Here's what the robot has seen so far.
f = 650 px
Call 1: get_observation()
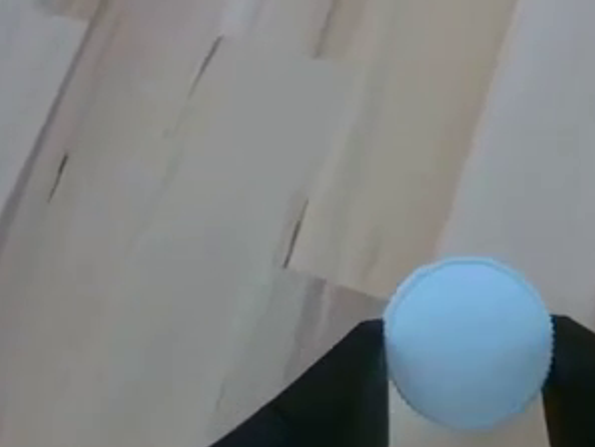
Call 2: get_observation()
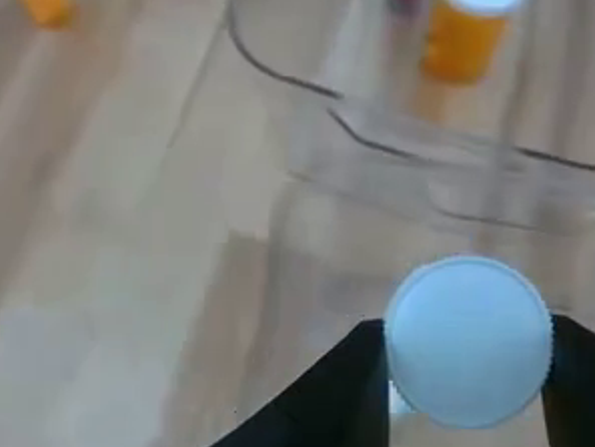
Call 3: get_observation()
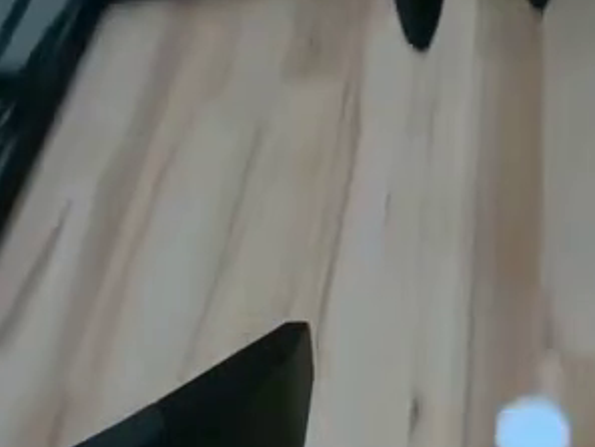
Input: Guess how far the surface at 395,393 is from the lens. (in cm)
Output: 31.0 centimetres.
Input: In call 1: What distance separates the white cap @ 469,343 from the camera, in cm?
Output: 9.5 centimetres.
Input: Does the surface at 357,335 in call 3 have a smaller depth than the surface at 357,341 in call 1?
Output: No.
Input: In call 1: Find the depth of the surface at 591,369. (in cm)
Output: 7.7 centimetres.
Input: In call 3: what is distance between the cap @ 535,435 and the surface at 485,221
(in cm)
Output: 14.4 centimetres.
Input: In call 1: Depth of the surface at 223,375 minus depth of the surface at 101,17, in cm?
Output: -4.6 centimetres.
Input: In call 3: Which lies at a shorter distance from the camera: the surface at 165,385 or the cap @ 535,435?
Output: The cap @ 535,435.
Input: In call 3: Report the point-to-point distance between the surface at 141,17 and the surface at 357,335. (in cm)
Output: 35.5 centimetres.
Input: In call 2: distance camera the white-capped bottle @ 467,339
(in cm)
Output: 9.4 centimetres.
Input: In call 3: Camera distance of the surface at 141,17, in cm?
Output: 55.9 centimetres.
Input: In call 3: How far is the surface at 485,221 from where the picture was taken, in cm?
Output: 33.7 centimetres.
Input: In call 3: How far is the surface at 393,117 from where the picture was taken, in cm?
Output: 39.9 centimetres.
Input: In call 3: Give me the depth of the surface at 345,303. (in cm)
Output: 34.6 centimetres.
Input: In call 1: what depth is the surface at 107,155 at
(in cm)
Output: 21.0 centimetres.
